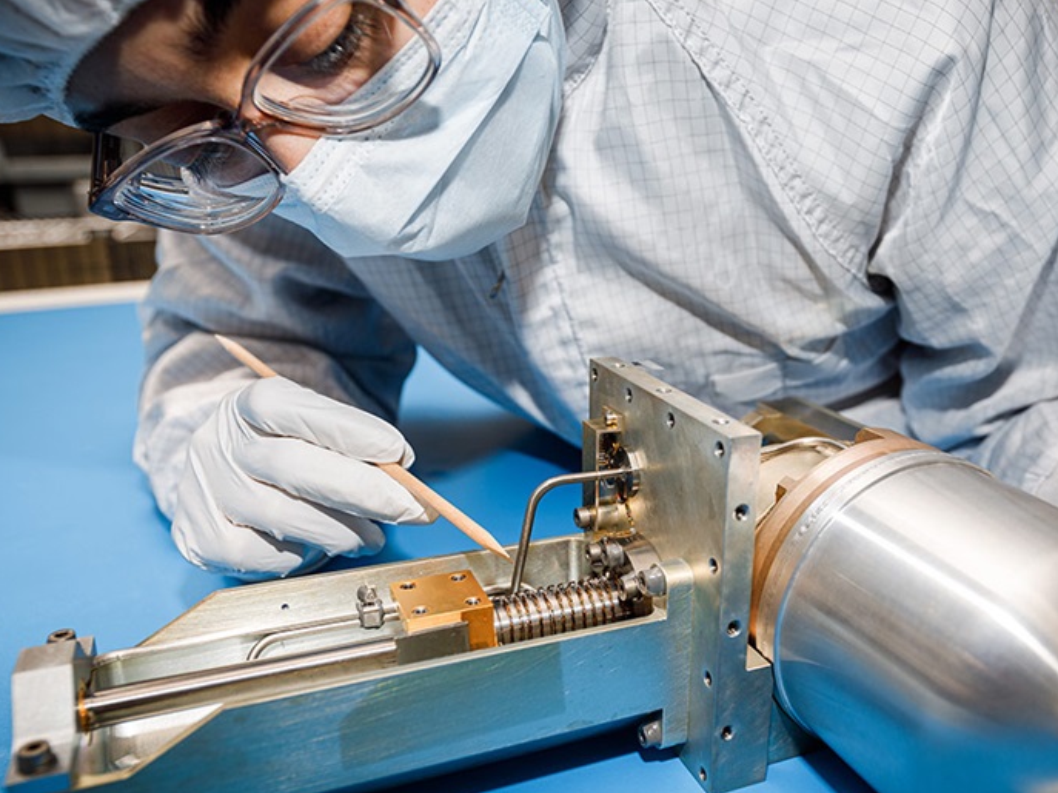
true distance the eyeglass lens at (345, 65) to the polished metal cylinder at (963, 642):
28.8 centimetres
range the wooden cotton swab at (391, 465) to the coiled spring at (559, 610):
14.4 centimetres
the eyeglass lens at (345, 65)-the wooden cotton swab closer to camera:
the eyeglass lens
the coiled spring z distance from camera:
35.3 centimetres
